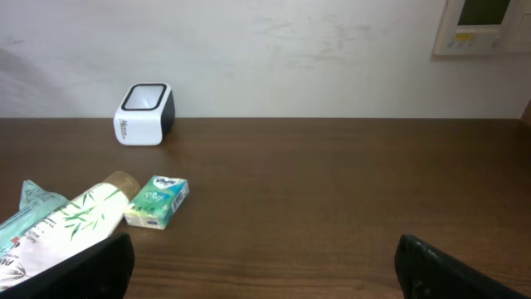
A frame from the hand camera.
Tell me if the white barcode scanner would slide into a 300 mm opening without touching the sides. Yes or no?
Yes.

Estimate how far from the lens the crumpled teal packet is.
286 mm.

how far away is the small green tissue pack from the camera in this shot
330 mm.

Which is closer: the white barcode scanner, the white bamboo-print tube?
The white bamboo-print tube.

